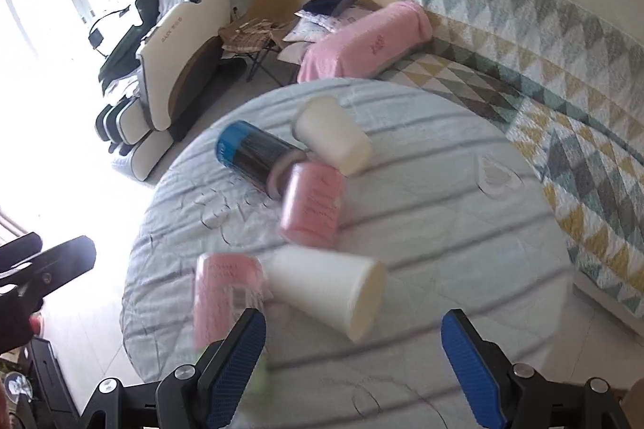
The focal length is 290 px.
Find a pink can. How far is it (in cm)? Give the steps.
Position in the image: (316, 187)
Opposite edges: (283, 199), (340, 209)
Span in pixels = sqrt((340 - 283)**2 + (209 - 199)**2) = 58 px
Physical span ~ 5.4 cm
Depth = focal length * physical span / span in pixels = 290 * 5.4 / 58 = 27.0 cm
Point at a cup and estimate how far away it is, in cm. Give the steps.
Position in the image: (334, 287)
Opposite edges: (308, 314), (342, 253)
Span in pixels = sqrt((342 - 308)**2 + (314 - 253)**2) = 70 px
Physical span ~ 5.5 cm
Depth = focal length * physical span / span in pixels = 290 * 5.5 / 70 = 22.8 cm
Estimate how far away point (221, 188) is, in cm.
35.2
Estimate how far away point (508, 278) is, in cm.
26.1
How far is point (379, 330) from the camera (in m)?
0.255
